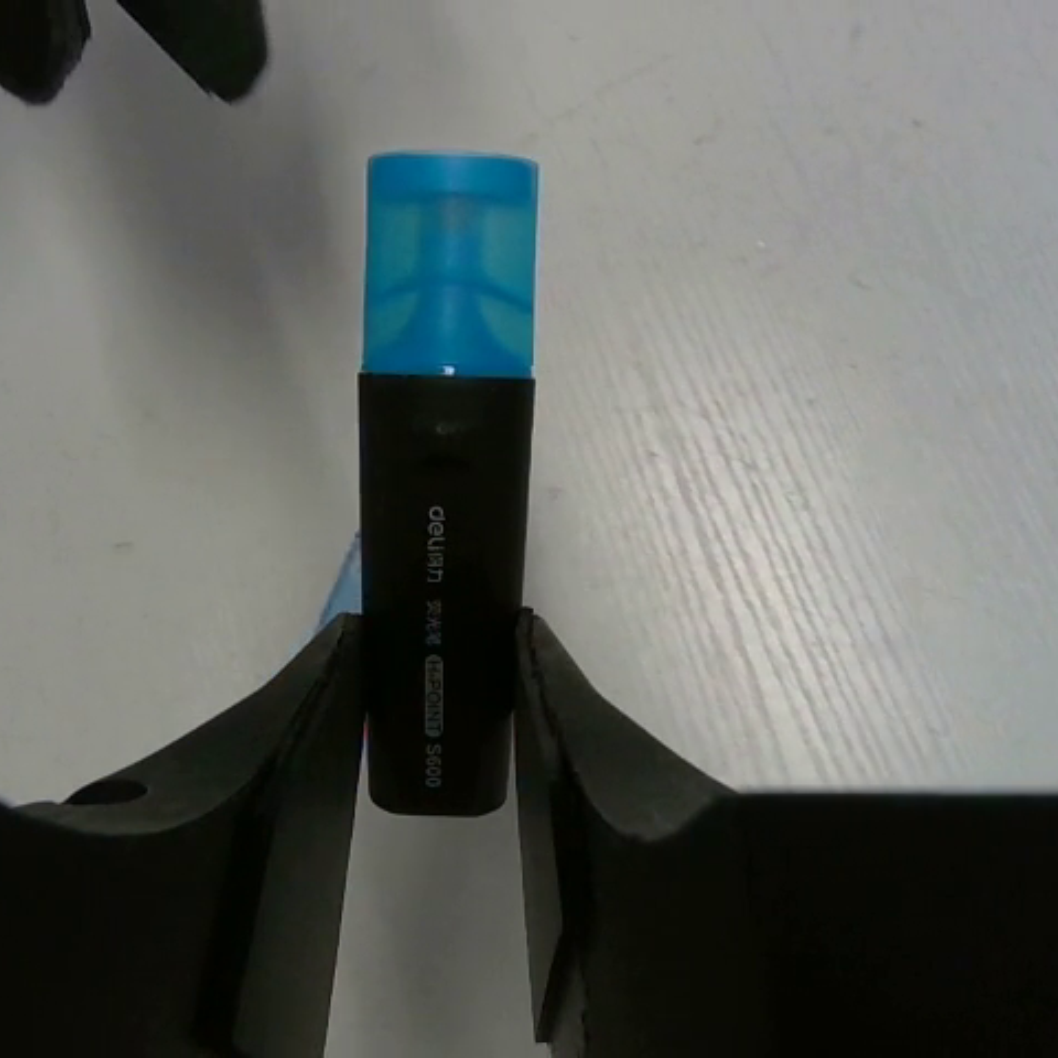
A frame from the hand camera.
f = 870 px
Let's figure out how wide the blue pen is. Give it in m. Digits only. 0.026
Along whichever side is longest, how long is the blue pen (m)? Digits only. 0.103
